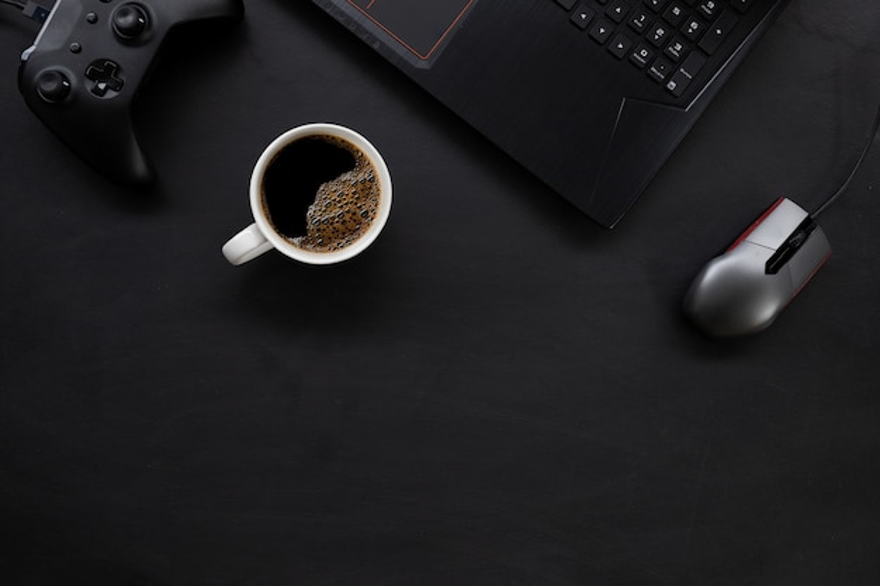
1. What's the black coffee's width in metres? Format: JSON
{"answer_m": 0.072}
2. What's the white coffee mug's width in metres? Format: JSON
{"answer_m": 0.083}
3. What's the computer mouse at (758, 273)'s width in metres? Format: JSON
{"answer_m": 0.052}
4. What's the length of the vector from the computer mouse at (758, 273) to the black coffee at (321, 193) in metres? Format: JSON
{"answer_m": 0.282}
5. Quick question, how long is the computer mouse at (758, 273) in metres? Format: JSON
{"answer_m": 0.101}
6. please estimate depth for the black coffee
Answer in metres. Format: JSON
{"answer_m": 0.764}
